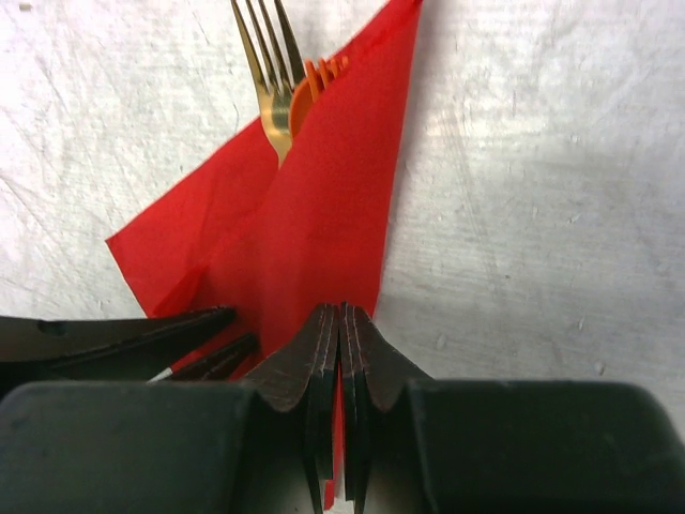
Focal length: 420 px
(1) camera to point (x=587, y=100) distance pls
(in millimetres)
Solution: 129 millimetres
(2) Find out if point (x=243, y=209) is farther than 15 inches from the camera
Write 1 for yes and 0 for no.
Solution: 0
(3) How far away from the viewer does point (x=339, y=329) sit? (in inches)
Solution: 4.7 inches
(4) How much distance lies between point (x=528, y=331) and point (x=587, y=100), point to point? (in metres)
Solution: 0.078 metres
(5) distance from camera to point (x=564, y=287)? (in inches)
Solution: 5.5 inches
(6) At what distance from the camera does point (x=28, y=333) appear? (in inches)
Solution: 4.9 inches
